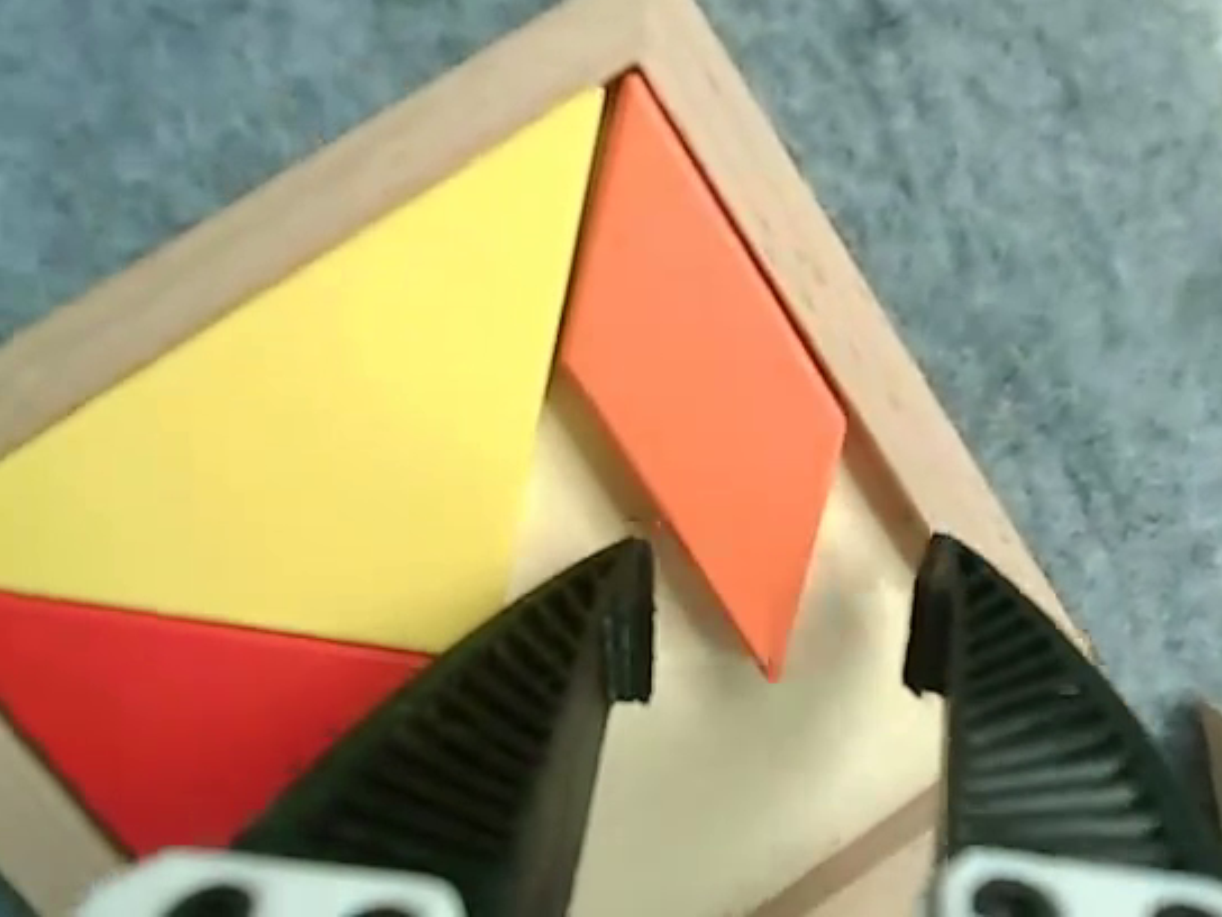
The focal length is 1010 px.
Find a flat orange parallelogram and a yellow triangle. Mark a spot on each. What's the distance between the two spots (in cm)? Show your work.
Flat orange parallelogram: pixel (697, 380), depth ≈ 12.1 cm
Yellow triangle: pixel (317, 423), depth ≈ 11.4 cm
Difference across the image ≈ 4.3 cm
Depth difference = 12.1 - 11.4 = 0.7 cm
Straight-line distance = √(difference across the image² + depth difference²) = √(4.3² + 0.7²) = 4.4 cm
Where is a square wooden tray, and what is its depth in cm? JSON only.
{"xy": [742, 153], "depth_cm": 12.0}
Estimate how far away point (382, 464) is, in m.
0.12
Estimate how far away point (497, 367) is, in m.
0.12
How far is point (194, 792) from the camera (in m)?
0.12
